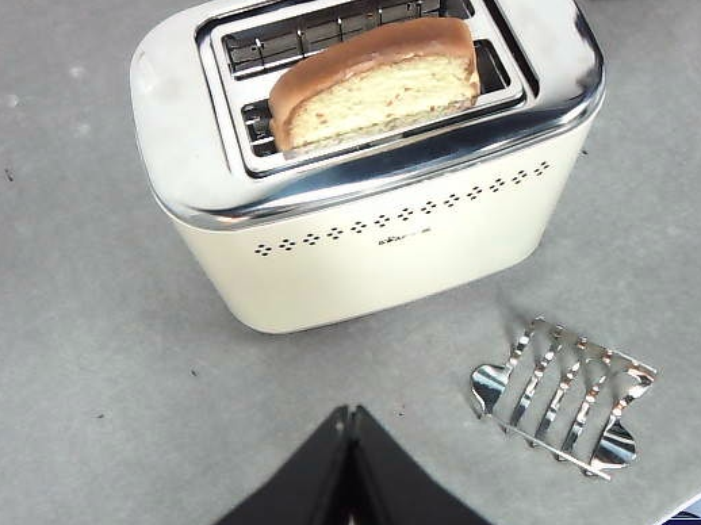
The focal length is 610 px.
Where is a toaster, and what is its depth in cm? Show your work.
Location: (307, 238)
Endpoints: (154, 196), (603, 65)
Size in the image = √((603 - 154)² + (196 - 65)²) = 468 px
Physical size ≈ 23.9 cm
Depth = focal length × physical size / size in the image = 610 × 23.9 / 468 = 31.2 cm
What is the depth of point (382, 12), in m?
0.364
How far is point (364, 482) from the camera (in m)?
0.098
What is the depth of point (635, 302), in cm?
46.0
